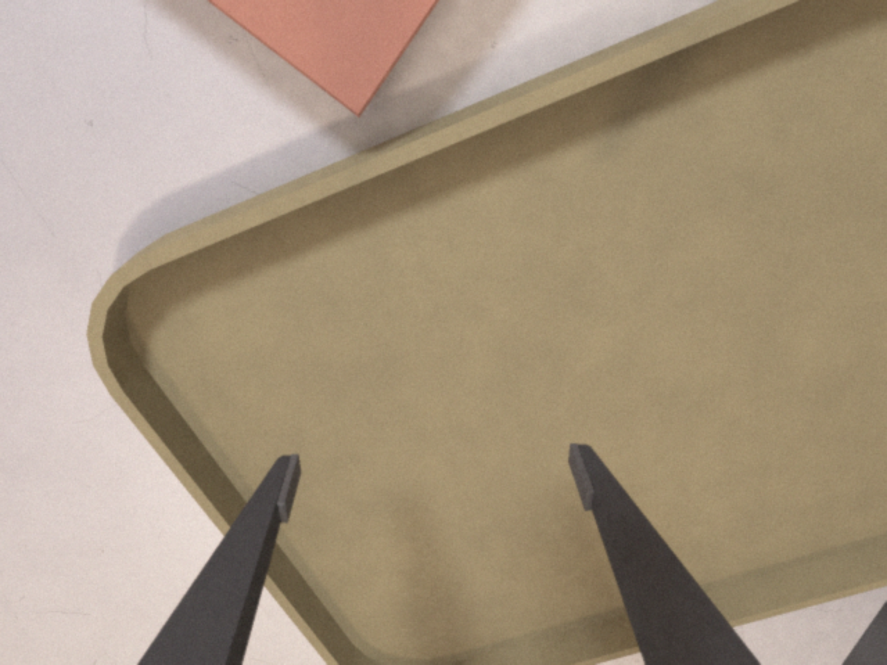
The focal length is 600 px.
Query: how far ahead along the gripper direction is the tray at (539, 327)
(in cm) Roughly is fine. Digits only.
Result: 8
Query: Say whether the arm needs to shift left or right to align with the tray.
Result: right
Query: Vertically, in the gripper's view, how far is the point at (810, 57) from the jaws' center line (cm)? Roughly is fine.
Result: 8 up
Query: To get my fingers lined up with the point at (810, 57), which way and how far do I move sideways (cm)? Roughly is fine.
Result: 11 right
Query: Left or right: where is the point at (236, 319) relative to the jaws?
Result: left
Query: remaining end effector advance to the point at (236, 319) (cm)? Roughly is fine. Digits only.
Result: 8
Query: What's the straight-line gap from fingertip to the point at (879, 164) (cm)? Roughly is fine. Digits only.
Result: 17
